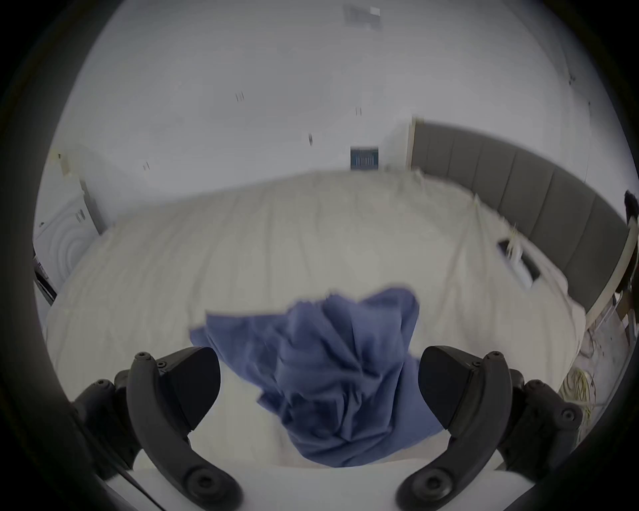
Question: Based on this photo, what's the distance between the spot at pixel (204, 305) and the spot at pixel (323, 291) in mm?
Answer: 217 mm

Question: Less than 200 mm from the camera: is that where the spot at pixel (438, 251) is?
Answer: no

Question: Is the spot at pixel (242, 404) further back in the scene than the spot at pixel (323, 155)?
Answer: no

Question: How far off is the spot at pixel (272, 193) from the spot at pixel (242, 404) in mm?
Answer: 674 mm

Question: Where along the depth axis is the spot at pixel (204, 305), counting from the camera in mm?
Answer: 293 mm

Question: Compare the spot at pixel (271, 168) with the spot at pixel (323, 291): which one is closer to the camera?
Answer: the spot at pixel (323, 291)

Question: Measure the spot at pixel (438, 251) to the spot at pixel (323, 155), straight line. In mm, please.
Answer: 818 mm

